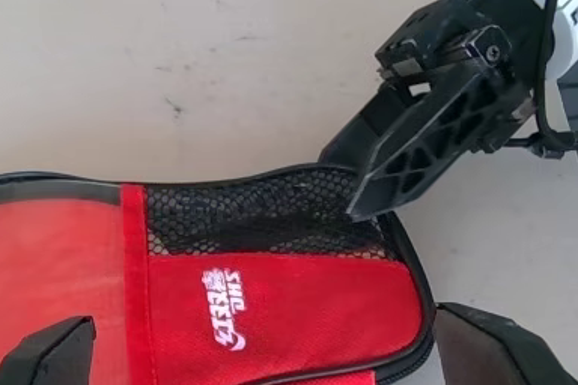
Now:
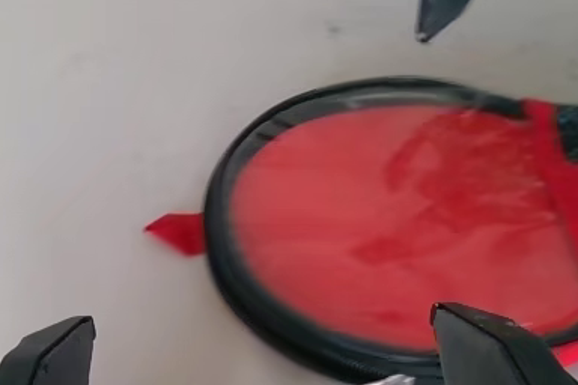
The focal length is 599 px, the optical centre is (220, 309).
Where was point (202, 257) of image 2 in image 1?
hidden
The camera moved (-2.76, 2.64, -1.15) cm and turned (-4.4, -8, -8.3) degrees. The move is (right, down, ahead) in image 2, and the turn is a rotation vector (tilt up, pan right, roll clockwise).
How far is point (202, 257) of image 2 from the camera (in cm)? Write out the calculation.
In image 1: hidden, so can't triangulate
Estimated depth ≈ 27.5 cm
